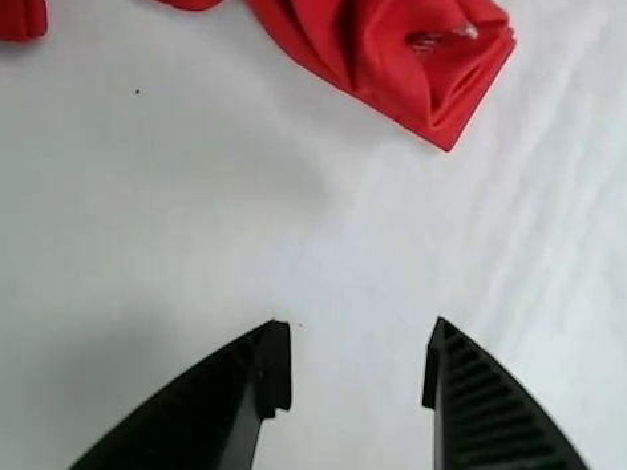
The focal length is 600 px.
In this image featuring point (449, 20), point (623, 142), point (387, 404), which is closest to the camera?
point (449, 20)

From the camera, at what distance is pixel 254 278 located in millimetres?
172

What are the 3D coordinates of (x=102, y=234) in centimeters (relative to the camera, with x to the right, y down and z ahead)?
(-6.1, 0.0, 17.5)

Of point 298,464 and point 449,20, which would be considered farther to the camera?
point 298,464

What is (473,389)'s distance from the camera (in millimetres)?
108

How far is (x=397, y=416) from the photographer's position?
0.174 meters

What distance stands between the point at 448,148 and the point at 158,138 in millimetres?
79

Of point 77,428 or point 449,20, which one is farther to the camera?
point 77,428

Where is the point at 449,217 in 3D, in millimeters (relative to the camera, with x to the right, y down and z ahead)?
(37, -5, 162)

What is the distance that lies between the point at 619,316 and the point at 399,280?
0.059m

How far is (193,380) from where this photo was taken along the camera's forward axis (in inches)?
4.41

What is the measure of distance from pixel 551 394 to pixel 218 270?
0.101 m

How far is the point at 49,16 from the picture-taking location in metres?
0.166

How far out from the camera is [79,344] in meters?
0.183

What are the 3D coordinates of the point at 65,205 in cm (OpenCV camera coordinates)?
(-7.1, -0.9, 17.5)

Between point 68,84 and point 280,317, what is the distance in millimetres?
88

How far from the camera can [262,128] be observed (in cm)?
16.4

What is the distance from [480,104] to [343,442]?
10.4 centimetres

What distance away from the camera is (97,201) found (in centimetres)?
17.4

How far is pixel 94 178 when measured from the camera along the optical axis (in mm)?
172

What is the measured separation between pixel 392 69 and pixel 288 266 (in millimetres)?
63

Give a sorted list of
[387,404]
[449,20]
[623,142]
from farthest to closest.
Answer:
[387,404]
[623,142]
[449,20]

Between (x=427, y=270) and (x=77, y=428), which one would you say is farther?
(x=77, y=428)
